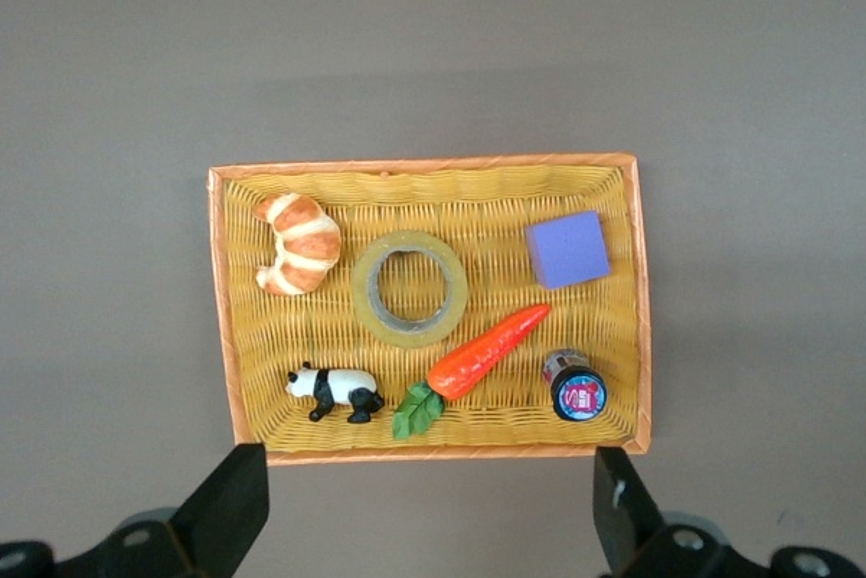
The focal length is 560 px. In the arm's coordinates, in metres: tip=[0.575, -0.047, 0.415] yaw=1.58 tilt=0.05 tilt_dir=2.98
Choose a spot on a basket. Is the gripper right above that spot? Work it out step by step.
Basket: at (479, 203)
Spot straight below the gripper: (452, 317)
Offset right in the picture ≈ 0.028 m
Offset up in the picture ≈ 0.111 m
Picture right, in the arm's axes = (cos(yaw), sin(yaw)) = (cos(1.58), sin(1.58)) = (-0.009, 1.000)
Picture up, in the arm's axes = (-sin(yaw), cos(yaw)) = (-1.000, -0.009)
Move = offset right × picture right + offset up × picture up = 0.028 × (-0.009, 1.000) + 0.111 × (-1.000, -0.009) = (-0.111, 0.027) m
Goal = tip + move = (0.575, -0.047) + (-0.111, 0.027) = (0.464, -0.020) m
Distance to move = √((-0.111)² + 0.027²) = 0.114 m
Lined up (within 0.02 m)? 0.114 ≥ 0.02, so no
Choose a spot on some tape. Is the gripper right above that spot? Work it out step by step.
Tape: at (405, 333)
Spot straight below the gripper: (452, 317)
Offset right in the picture ≈ -0.045 m
Offset up in the picture ≈ -0.015 m
Picture right, in the arm's axes = (cos(yaw), sin(yaw)) = (cos(1.58), sin(1.58)) = (-0.009, 1.000)
Picture up, in the arm's axes = (-sin(yaw), cos(yaw)) = (-1.000, -0.009)
Move = offset right × picture right + offset up × picture up = -0.045 × (-0.009, 1.000) + (-0.015) × (-1.000, -0.009) = (0.015, -0.045) m
Goal = tip + move = (0.575, -0.047) + (0.015, -0.045) = (0.590, -0.092) m
Distance to move = √(0.015² + (-0.045)²) = 0.047 m
Lined up (within 0.02 m)? 0.047 ≥ 0.02, so no
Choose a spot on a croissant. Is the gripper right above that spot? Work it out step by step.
Croissant: at (309, 239)
Spot straight below the gripper: (452, 317)
Offset right in the picture ≈ -0.133 m
Offset up in the picture ≈ 0.077 m
Picture right, in the arm's axes = (cos(yaw), sin(yaw)) = (cos(1.58), sin(1.58)) = (-0.009, 1.000)
Picture up, in the arm's axes = (-sin(yaw), cos(yaw)) = (-1.000, -0.009)
Move = offset right × picture right + offset up × picture up = -0.133 × (-0.009, 1.000) + 0.077 × (-1.000, -0.009) = (-0.076, -0.134) m
Goal = tip + move = (0.575, -0.047) + (-0.076, -0.134) = (0.499, -0.181) m
Distance to move = √((-0.076)² + (-0.134)²) = 0.154 m
Lined up (within 0.02 m)? 0.154 ≥ 0.02, so no
